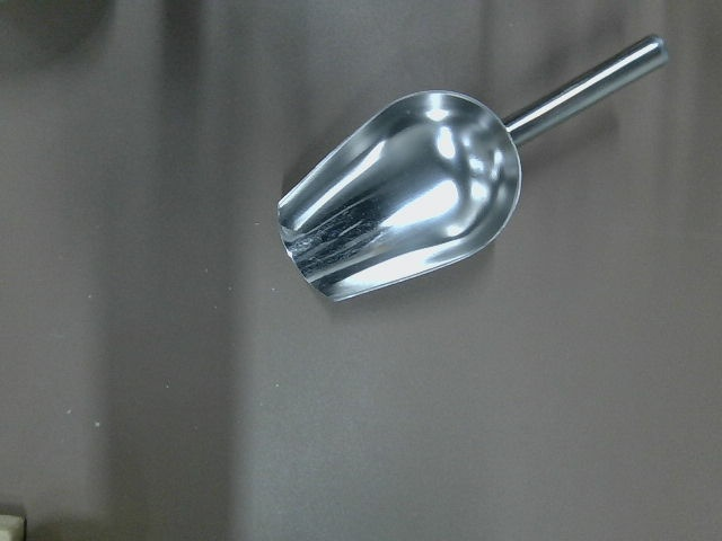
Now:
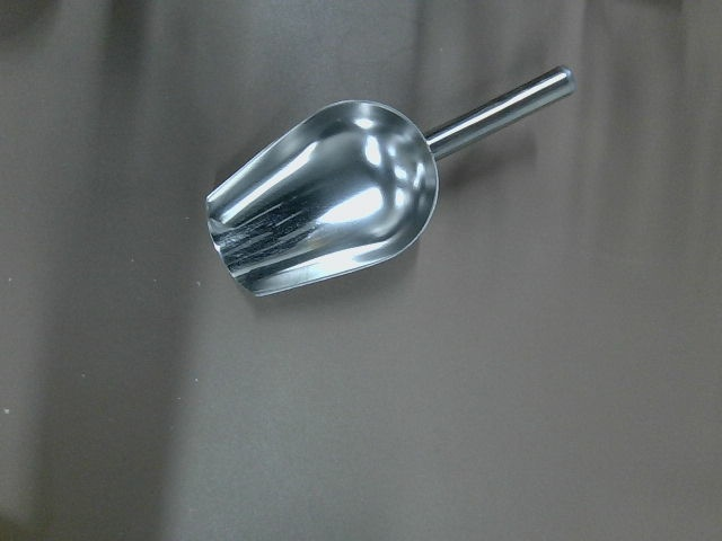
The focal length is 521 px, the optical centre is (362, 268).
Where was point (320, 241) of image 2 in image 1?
[395, 241]
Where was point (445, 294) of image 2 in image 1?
[525, 286]
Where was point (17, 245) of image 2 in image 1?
[94, 262]
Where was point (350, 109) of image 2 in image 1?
[420, 101]
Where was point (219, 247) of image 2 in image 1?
[291, 253]
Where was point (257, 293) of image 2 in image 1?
[334, 298]
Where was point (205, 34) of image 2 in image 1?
[263, 30]
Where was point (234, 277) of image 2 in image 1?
[308, 283]
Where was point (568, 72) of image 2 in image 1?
[659, 42]
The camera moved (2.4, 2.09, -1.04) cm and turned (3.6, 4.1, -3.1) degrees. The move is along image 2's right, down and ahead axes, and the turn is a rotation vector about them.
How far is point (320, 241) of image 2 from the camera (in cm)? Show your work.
In image 1: (395, 241)
Lens distortion: small
Without the rotation = (395, 241) rotated by (-3.6, -4.1, 3.1) degrees = (358, 275)
Parallax in x = 358 - 320 = 38 px
Pixels from centre = 358 - 362 = -4 px
Depth = (focal length · move right - pixels from centre · move ahead) / parallax = (521 · 2.4 - (-4) · (-1.04)) / 38 = (1250.4 - 4.16) / 38 = 1246.24 / 38 = 32.8 cm
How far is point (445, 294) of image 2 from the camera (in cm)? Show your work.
In image 1: (525, 286)
Lens distortion: small
Without the rotation = (525, 286) rotated by (-3.6, -4.1, 3.1) degrees = (483, 326)
Parallax in x = 483 - 445 = 38 px
Pixels from centre = 483 - 362 = 121 px
Depth = (focal length · move right - pixels from centre · move ahead) / parallax = (521 · 2.4 - 121 · (-1.04)) / 38 = (1250.4 - (-125.84)) / 38 = 1376.24 / 38 = 36.2 cm
